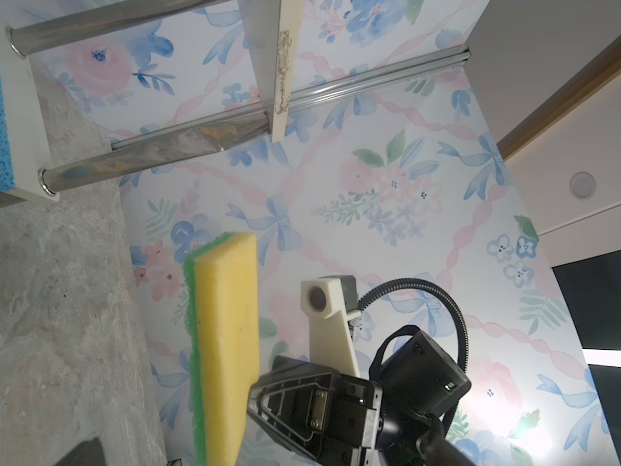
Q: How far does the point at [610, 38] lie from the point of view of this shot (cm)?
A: 177.6 cm
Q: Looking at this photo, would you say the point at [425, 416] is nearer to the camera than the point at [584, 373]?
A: yes
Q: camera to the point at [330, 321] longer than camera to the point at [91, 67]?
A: no
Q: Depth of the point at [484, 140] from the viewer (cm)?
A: 94.8 cm
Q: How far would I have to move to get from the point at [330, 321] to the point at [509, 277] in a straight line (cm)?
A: 70.9 cm
